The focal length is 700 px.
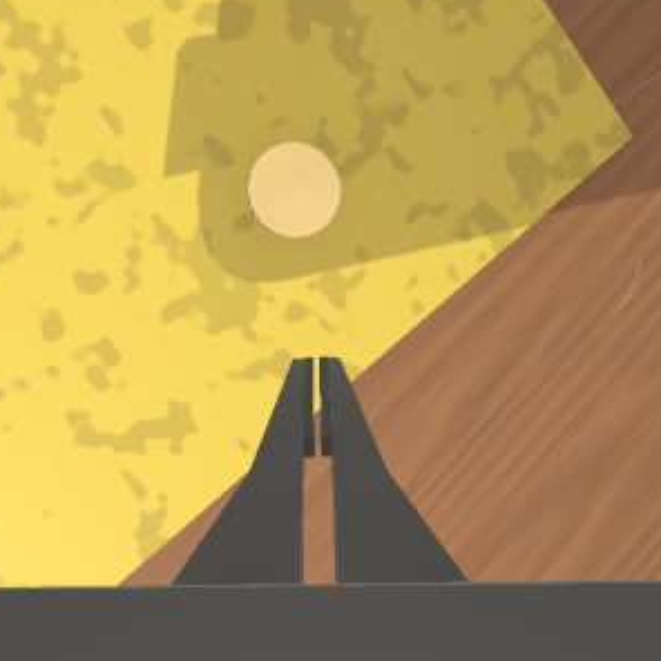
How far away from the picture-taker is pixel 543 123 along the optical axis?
17.0cm

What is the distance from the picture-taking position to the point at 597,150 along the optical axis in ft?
0.571

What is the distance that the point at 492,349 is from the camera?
0.173 metres

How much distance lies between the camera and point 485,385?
0.173 m

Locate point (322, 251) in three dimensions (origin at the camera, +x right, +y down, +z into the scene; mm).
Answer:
(-2, -18, 158)

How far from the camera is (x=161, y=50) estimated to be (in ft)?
0.479

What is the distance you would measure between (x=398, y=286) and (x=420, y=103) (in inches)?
1.67

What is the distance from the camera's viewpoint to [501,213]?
0.168 metres

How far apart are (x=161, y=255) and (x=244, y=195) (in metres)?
0.022

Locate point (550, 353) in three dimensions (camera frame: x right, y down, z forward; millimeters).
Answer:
(55, 6, 177)

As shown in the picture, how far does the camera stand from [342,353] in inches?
6.32

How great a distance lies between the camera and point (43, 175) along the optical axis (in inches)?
5.58
